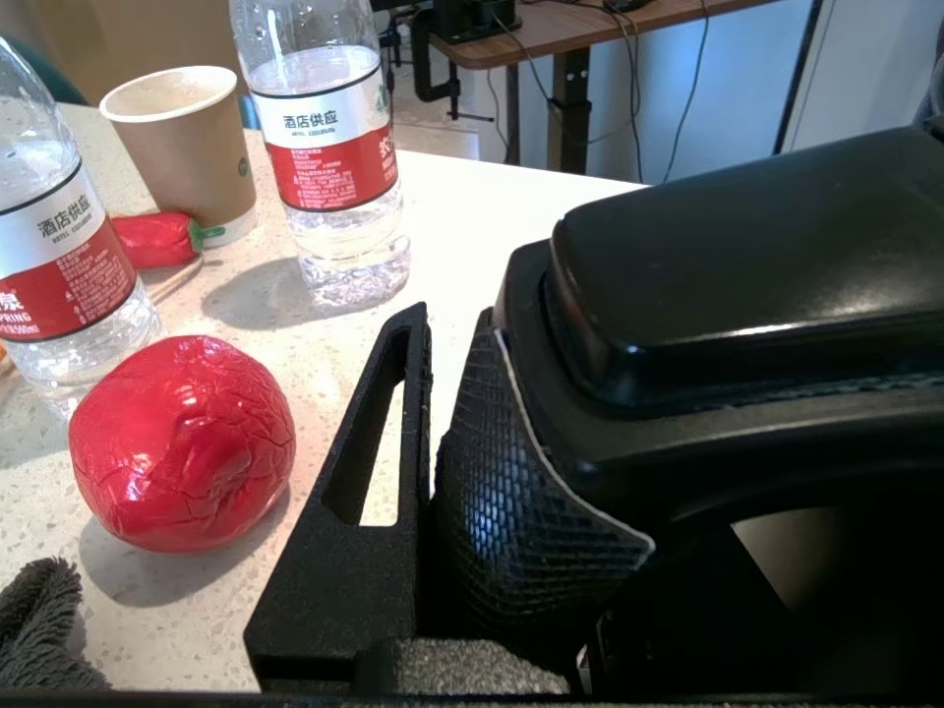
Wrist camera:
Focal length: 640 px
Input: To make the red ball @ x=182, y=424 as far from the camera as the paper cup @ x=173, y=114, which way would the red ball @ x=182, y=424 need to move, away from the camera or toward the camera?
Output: away from the camera
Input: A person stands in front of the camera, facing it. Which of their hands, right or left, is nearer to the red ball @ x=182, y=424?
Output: right
